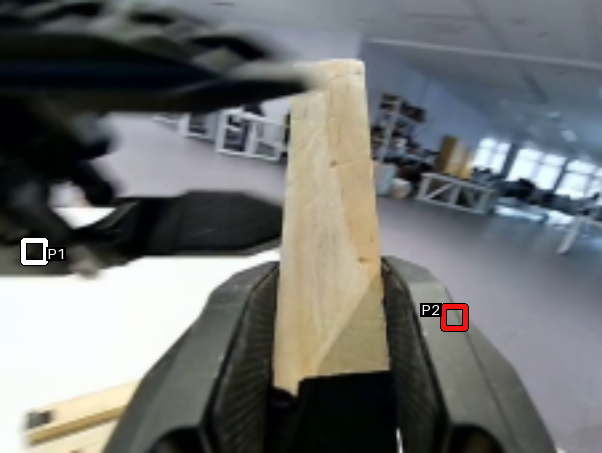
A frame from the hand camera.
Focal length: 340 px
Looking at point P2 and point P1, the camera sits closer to point P2.
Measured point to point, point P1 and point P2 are 13 cm apart.
